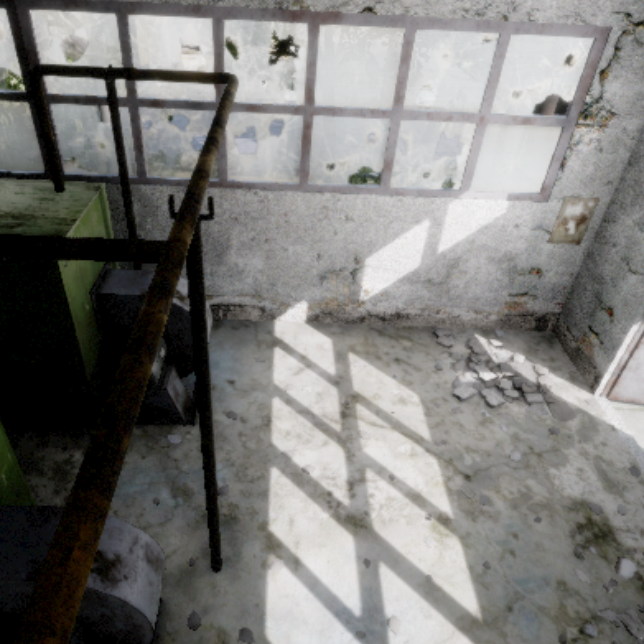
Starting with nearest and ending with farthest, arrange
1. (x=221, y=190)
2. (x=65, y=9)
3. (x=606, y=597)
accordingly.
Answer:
(x=606, y=597) < (x=65, y=9) < (x=221, y=190)

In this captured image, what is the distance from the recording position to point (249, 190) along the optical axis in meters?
8.58

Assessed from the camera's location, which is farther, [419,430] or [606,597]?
[419,430]

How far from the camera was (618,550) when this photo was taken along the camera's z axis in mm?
6785

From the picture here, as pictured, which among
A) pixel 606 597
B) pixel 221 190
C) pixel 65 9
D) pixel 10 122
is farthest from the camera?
pixel 10 122

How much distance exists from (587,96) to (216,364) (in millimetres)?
6982

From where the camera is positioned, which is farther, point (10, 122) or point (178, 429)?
point (10, 122)

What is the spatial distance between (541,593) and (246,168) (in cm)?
1381

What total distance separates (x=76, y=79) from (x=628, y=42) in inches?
953

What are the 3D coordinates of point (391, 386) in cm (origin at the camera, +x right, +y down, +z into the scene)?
(113, 109, 891)

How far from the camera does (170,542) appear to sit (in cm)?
622

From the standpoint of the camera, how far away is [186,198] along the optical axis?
339 centimetres

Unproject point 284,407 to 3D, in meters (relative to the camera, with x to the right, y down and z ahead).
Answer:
(-0.62, 1.37, 8.27)

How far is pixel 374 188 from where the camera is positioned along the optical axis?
874cm

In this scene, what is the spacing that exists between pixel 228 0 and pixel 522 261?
6.30 meters

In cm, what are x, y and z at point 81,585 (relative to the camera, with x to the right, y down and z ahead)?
(-66, 73, 138)

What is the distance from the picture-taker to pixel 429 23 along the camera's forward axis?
7.44 m

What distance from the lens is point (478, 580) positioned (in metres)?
6.26

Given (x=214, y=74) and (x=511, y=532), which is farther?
(x=511, y=532)

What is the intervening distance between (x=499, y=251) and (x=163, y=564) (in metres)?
7.45

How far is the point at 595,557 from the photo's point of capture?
6.67 metres

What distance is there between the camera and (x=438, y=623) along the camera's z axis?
5799 mm

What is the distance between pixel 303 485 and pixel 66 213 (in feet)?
15.5
